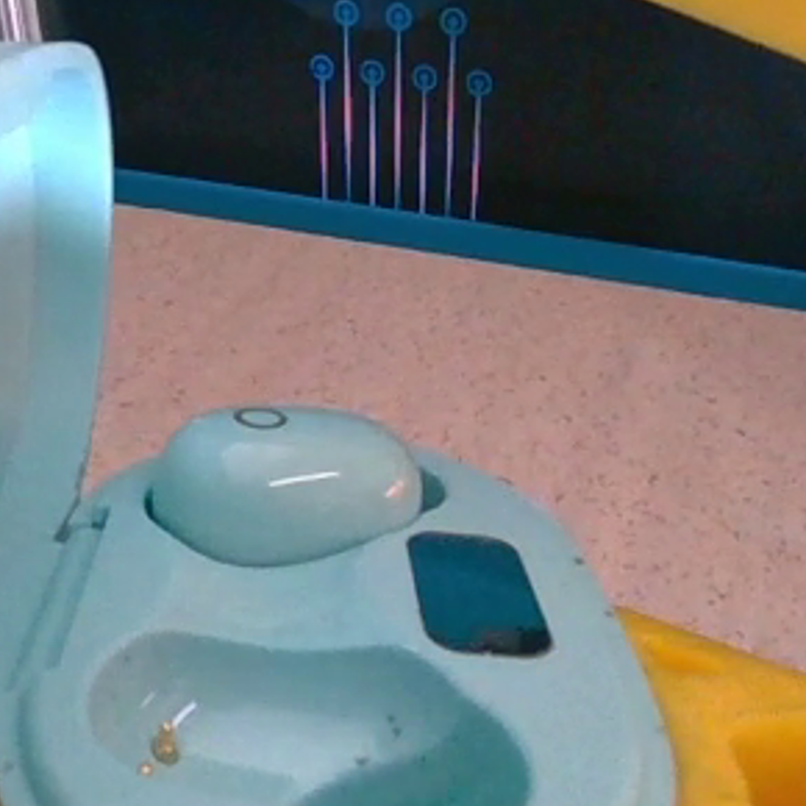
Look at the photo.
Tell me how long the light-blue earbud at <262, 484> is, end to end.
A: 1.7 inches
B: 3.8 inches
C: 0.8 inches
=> C: 0.8 inches
